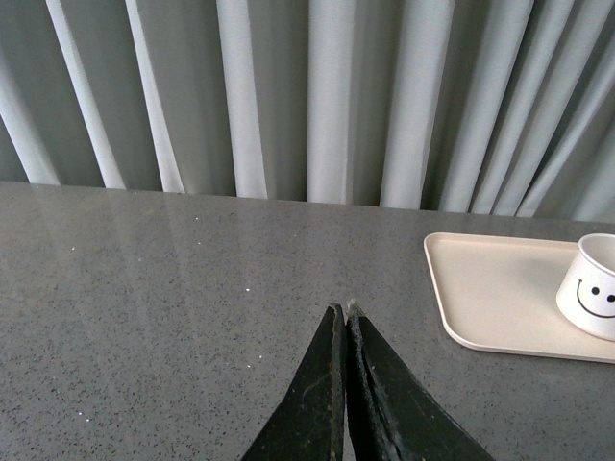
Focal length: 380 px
Operator: What is the depth value of the point at (52, 305)?
Robot: 44.4 cm
Operator: how far apart the point at (259, 198) and the point at (323, 132)
Robot: 17.3 cm
Operator: Quick check: how far is the point at (264, 107) from the point at (203, 235)?
Robot: 21.7 cm
Operator: depth from camera for the point at (203, 235)
Robot: 58.0 cm
